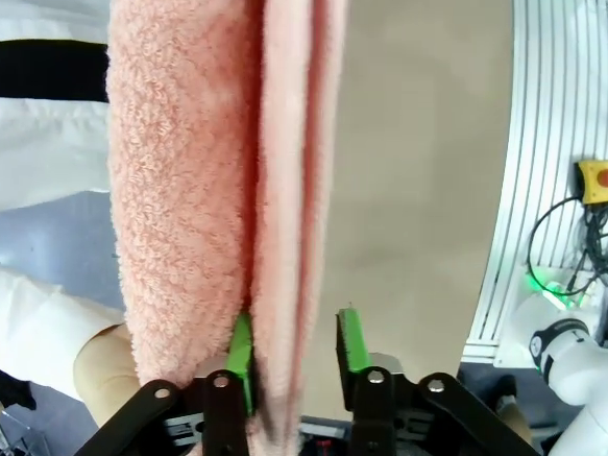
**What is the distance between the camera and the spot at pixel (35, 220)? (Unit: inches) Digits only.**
65.3

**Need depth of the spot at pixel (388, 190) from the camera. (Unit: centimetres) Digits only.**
53.9

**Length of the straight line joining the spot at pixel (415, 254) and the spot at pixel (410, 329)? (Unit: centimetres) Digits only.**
13.1

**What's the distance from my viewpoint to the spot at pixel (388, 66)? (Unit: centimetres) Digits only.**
49.3

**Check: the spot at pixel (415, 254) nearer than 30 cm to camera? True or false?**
false

